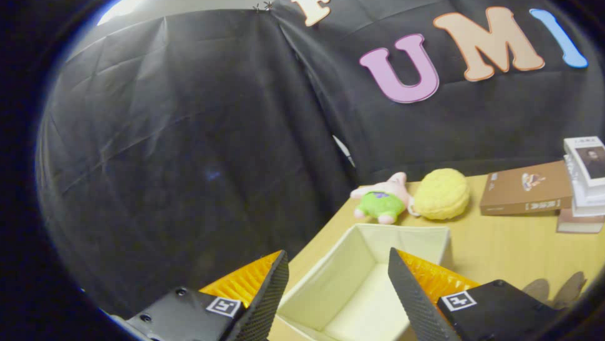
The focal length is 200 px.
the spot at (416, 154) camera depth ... 82 cm.
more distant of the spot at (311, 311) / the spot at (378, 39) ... The spot at (378, 39).
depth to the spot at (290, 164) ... 82 cm.
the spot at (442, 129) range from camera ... 67 cm.
